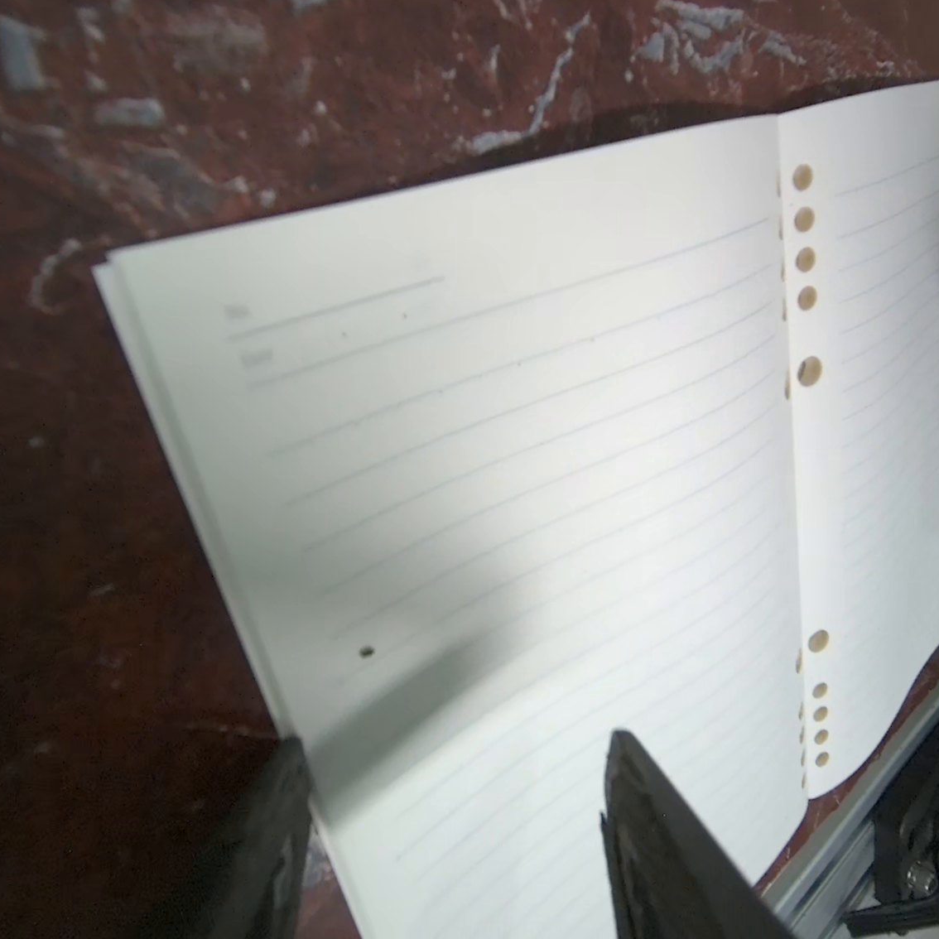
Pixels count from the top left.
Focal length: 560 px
Does the notebook at pixel (575, 416) lie closer than 40 mm to the tips of the claw? Return a boolean.
=> False
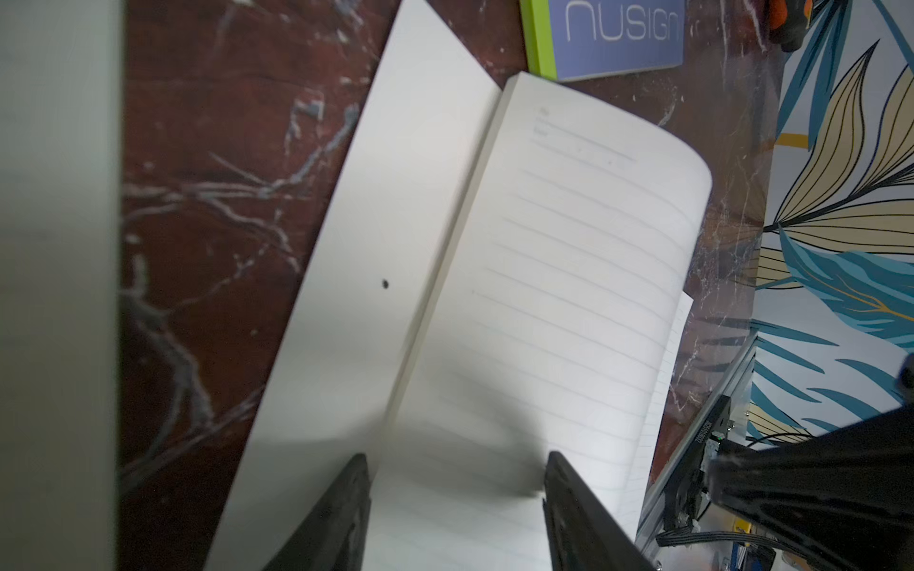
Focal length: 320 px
Does the green strip at pixel (534, 22) lie closer than 200 mm to the tips of the claw? Return a boolean.
=> True
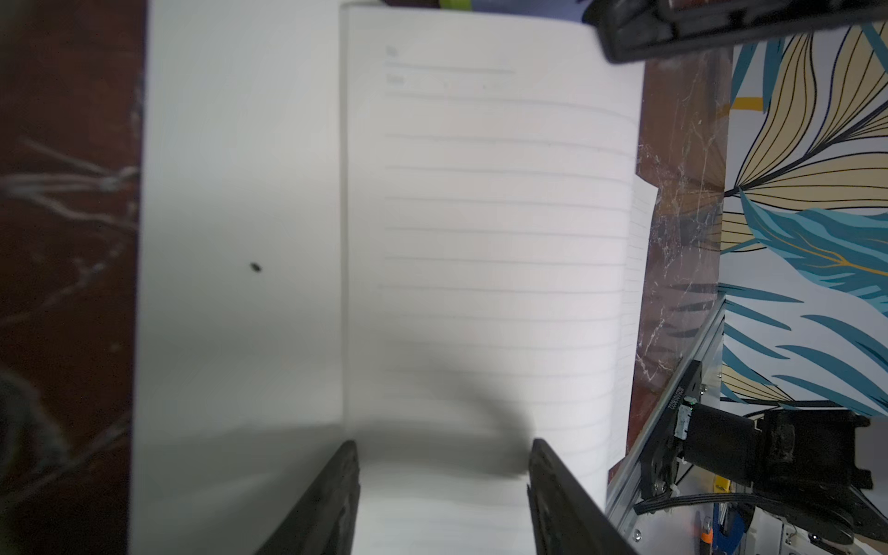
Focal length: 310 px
Does the notebook at pixel (393, 155) lie closer than 40 mm to the tips of the claw? Return a boolean.
=> False
